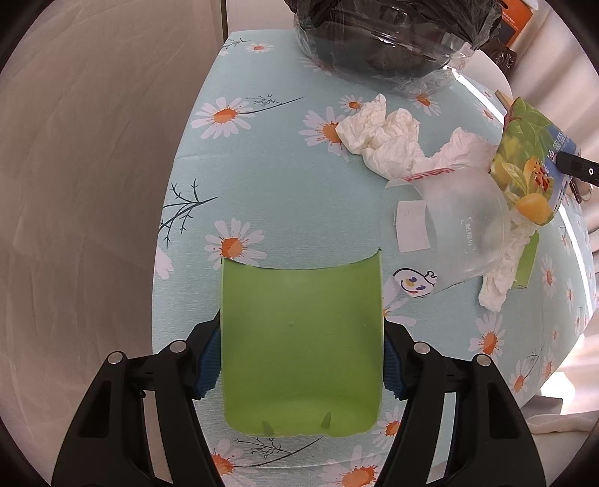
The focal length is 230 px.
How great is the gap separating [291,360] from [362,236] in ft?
0.333

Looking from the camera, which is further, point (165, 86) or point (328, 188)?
point (165, 86)

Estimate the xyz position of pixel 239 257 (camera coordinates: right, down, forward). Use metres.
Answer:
(-0.038, 0.009, 0.147)

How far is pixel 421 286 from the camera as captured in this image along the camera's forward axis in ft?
0.487

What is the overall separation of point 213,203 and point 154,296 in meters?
0.079

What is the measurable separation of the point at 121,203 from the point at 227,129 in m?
0.309

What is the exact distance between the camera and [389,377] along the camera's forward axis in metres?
0.074

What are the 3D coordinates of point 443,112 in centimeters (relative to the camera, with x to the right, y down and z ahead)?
(19.1, -17.3, 22.5)

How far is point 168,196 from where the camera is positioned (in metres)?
0.156

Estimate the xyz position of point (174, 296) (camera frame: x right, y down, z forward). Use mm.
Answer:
(-83, 35, 135)

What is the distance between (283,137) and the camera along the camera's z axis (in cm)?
18.0

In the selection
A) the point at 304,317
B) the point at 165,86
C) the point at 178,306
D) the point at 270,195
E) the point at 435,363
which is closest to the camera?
the point at 435,363

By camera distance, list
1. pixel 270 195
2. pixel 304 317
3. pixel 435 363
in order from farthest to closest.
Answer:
pixel 270 195 > pixel 304 317 > pixel 435 363

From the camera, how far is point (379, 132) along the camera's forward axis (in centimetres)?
15.5

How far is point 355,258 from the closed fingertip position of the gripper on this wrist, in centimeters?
5.1

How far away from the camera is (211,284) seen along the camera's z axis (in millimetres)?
140

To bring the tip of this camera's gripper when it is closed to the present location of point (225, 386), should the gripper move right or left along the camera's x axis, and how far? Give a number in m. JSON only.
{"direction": "left", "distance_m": 0.031}

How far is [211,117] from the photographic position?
0.603 ft

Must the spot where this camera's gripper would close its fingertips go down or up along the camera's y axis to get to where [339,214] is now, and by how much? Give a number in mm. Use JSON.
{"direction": "up", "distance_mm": 56}

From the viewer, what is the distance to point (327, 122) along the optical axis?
0.190 meters

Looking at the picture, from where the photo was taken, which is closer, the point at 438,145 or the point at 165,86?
the point at 438,145

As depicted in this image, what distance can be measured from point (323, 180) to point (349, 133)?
0.044 metres

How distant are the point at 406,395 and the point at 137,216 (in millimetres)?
512

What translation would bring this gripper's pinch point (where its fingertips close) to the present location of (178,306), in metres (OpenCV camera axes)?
(-0.079, 0.006, 0.003)

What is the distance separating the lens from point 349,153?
181mm

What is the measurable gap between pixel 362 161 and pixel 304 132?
0.184 ft

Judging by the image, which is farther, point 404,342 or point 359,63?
point 359,63
